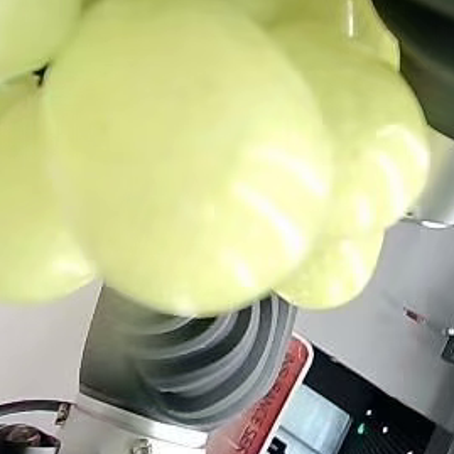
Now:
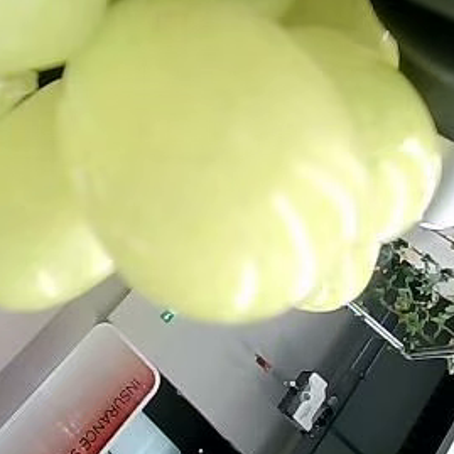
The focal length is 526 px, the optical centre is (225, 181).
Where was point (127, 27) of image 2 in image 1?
moved
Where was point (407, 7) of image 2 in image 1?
on the gripper
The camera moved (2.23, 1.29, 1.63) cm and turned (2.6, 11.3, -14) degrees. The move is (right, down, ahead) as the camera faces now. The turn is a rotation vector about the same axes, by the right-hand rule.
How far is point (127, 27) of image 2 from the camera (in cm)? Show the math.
In image 1: it moved, so can't triangulate
Estimated depth: about 6.3 cm
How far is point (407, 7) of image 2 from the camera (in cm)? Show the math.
In image 1: it moves with the camera, so can't triangulate
Estimated depth: about 7.6 cm
